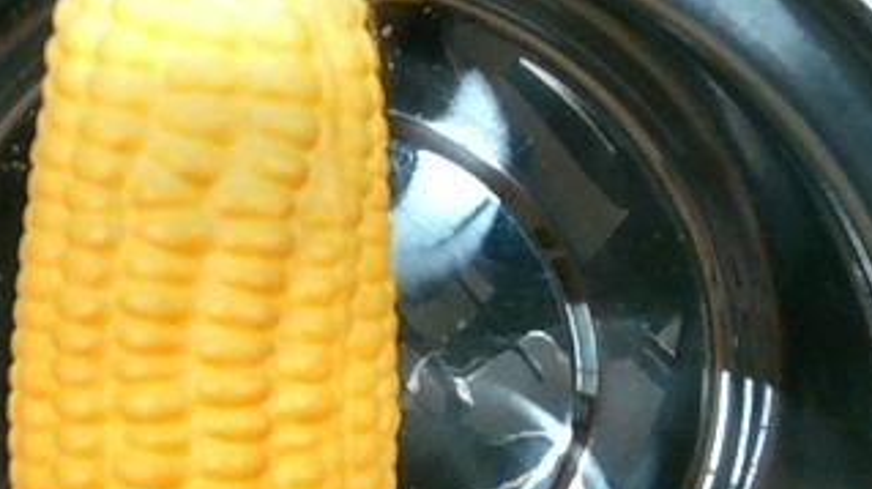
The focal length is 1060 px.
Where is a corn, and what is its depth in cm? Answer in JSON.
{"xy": [203, 337], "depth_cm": 11.0}
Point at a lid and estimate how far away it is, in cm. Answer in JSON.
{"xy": [616, 367], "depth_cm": 23.9}
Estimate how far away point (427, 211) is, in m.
0.24
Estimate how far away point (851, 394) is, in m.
0.18
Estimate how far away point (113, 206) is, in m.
0.11
